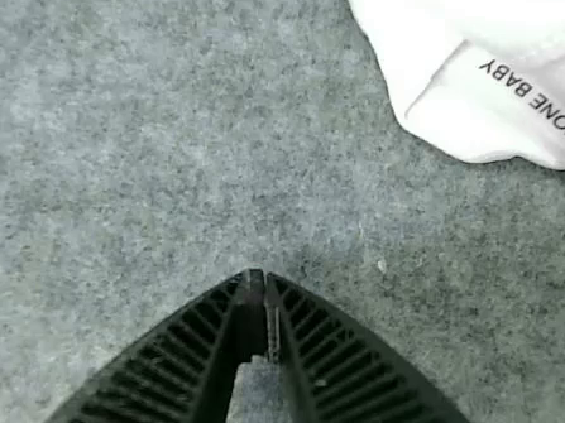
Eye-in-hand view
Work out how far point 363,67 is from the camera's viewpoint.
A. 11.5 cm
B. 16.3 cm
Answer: B.
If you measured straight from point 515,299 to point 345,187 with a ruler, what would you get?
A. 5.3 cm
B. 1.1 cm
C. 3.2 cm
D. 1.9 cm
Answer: A.
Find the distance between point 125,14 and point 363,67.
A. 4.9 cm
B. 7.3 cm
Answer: B.
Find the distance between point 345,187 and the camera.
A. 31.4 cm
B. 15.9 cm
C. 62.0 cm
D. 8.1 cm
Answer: B.
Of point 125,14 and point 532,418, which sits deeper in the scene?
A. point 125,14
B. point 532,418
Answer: A.
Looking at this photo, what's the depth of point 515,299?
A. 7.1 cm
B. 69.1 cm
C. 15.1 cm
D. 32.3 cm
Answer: C.
